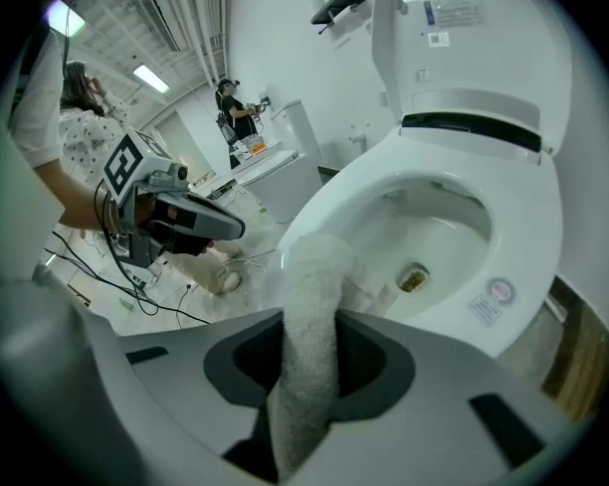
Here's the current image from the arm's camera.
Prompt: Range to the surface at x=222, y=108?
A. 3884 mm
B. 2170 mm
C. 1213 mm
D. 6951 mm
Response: C.

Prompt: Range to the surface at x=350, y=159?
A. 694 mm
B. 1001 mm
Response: B.

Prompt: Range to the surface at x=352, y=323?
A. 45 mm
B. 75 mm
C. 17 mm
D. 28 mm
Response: B.

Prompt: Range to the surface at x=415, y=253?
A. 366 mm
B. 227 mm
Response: A.

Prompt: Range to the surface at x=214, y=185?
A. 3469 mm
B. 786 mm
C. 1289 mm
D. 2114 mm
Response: A.

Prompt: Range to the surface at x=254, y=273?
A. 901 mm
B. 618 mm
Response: A.

